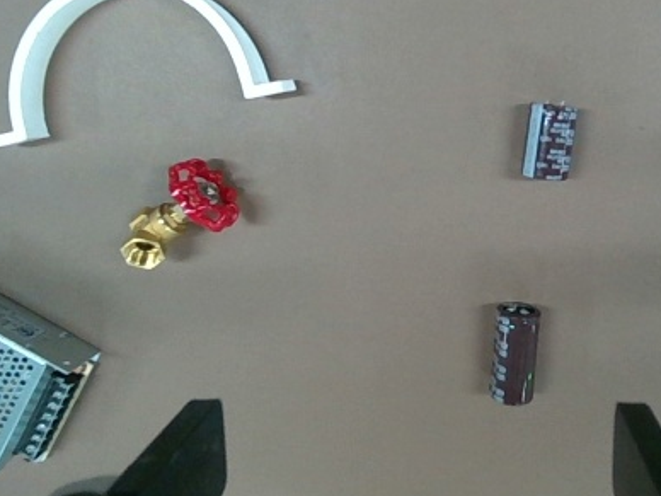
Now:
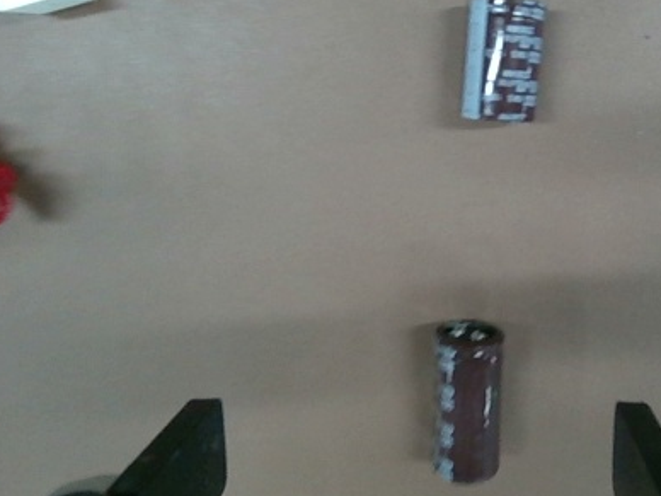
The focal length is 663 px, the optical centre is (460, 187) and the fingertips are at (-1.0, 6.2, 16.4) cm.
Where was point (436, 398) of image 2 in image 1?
[495, 349]
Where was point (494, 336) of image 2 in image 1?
[534, 313]
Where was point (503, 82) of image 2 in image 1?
[549, 156]
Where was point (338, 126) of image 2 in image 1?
[442, 175]
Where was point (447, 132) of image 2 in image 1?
[511, 181]
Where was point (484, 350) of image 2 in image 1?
[528, 321]
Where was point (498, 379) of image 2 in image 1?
[536, 340]
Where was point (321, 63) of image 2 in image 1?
[433, 135]
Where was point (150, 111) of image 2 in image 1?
[324, 159]
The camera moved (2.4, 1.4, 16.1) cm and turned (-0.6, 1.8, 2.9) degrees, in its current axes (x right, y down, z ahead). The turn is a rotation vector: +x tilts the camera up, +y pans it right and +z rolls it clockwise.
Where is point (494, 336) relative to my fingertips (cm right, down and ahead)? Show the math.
Match in image 1: (534, 313)
Lens distortion: small
With the camera's turn undone = (534, 313) rotated by (0.6, -1.8, -2.9) degrees = (519, 302)
Parallax in y = 302 - 336 = -34 px
Pixels from centre = 302 - 187 = 115 px
Depth = (focal length * move down - pixels from centre * move ahead) / parallax = (663 * 1.4 - 115 * 16.1) / (-34) = (928.2 - 1851.5) / (-34) = -923.3 / (-34) = 27.2 cm
Right of the camera = (x - centre x) * depth / focal length = (494 - 460) * 27.2 / 663 = 1.4 cm
Down from the camera = (y - centre y) * depth / focal length = (336 - 187) * 27.2 / 663 = 6.1 cm
Offset = (right, down, depth) - fingertips = (1.4, 6.1, 27.2) - (-1.0, 6.2, 16.4) = (2.4, -0.1, 10.8) cm
Between the fingers? no
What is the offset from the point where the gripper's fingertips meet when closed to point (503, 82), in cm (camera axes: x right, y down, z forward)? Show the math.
Match in image 1: (549, 156)
Lens distortion: small
With the camera's turn undone = (549, 156) rotated by (0.6, -1.8, -2.9) degrees = (526, 145)
Parallax in y = 145 - 82 = 63 px
Pixels from centre = 145 - 187 = -42 px
Depth = (focal length * move down - pixels from centre * move ahead) / parallax = (663 * 1.4 - (-42) * 16.1) / 63 = (928.2 - (-676.2)) / 63 = 1604.4 / 63 = 25.5 cm
Right of the camera = (x - centre x) * depth / focal length = (503 - 460) * 25.5 / 663 = 1.7 cm
Down from the camera = (y - centre y) * depth / focal length = (82 - 187) * 25.5 / 663 = -4.0 cm
Offset = (right, down, depth) - fingertips = (1.7, -4.0, 25.5) - (-1.0, 6.2, 16.4) = (2.7, -10.2, 9.1) cm
Between the fingers? no
